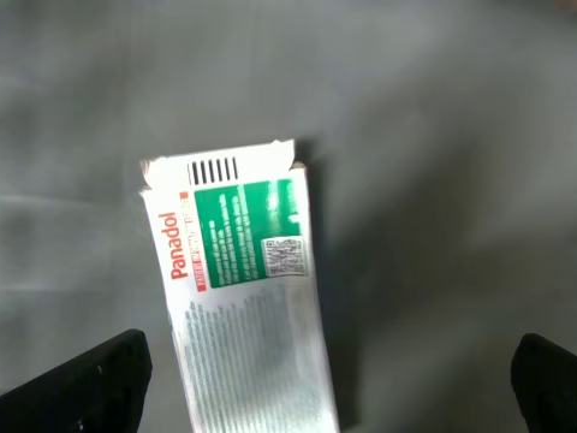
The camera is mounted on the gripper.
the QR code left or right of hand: left
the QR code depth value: 13.5 cm
